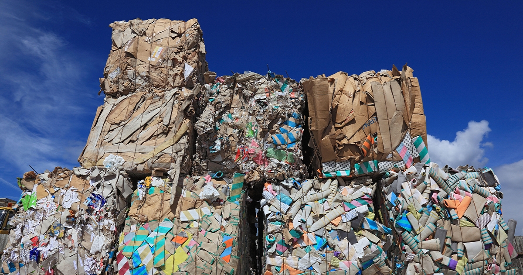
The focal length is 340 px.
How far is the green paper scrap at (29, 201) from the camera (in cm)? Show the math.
Edge pixels: (20, 200), (36, 193)
Physical size: about 14.1 cm
Size in pixels = sqrt((36 - 20)^2 + (200 - 193)^2) = 17 px
Distance from the camera = focal length * physical size / size in pixels = 340 * 14.1 / 17 = 282.0 cm
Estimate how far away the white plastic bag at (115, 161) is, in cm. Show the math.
Edge pixels: (103, 161), (124, 161)
Physical size: about 18.5 cm
Size in pixels = 124 - 103 = 21 px
Distance from the camera = focal length * physical size / size in pixels = 340 * 18.5 / 21 = 299.5 cm
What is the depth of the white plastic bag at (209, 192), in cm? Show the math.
Edge pixels: (203, 187), (215, 200)
Physical size: about 14.2 cm
Size in pixels = sqrt((215 - 203)^2 + (200 - 187)^2) = 18 px
Distance from the camera = focal length * physical size / size in pixels = 340 * 14.2 / 18 = 268.2 cm
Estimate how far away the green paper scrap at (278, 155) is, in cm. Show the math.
Edge pixels: (267, 151), (293, 158)
Physical size: about 22.5 cm
Size in pixels = sqrt((293 - 267)^2 + (158 - 151)^2) = 27 px
Distance from the camera = focal length * physical size / size in pixels = 340 * 22.5 / 27 = 283.3 cm
